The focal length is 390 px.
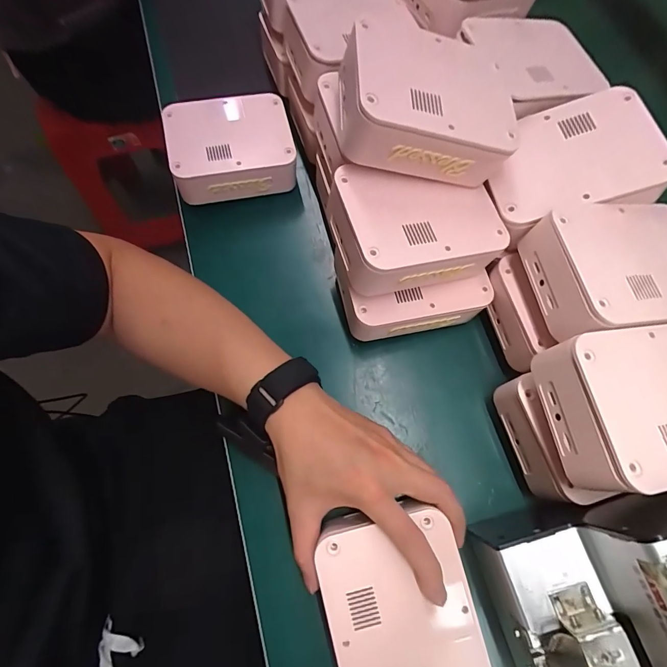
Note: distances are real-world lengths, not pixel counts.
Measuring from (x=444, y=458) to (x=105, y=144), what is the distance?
94.4 centimetres

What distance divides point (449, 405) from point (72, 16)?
2.614 feet

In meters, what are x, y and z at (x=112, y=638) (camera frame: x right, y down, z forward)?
(-0.203, 0.281, 0.359)

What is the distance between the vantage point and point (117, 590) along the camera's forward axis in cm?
40.9

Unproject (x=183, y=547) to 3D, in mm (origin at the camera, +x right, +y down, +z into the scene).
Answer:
(-170, 243, 442)

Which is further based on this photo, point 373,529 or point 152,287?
point 152,287

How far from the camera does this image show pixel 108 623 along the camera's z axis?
369 mm

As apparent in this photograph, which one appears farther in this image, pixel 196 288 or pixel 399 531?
pixel 196 288

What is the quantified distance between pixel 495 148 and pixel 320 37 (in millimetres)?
221

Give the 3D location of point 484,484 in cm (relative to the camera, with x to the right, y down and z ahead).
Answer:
(13.3, 13.3, 34.3)

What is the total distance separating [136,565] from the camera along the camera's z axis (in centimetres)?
42.4

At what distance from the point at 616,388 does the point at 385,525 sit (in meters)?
0.171

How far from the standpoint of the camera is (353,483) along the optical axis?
270mm

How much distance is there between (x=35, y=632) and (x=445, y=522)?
359mm

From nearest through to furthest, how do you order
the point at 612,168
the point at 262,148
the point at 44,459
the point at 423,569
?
the point at 423,569, the point at 612,168, the point at 44,459, the point at 262,148

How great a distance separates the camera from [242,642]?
41.7 cm

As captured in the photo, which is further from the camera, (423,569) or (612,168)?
(612,168)

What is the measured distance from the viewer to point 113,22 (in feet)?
1.948

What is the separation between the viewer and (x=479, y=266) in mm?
325

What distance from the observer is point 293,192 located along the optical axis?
0.441 m

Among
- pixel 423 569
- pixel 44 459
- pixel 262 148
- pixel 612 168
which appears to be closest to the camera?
pixel 423 569

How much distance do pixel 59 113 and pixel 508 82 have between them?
0.878 meters

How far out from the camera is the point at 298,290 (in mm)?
422
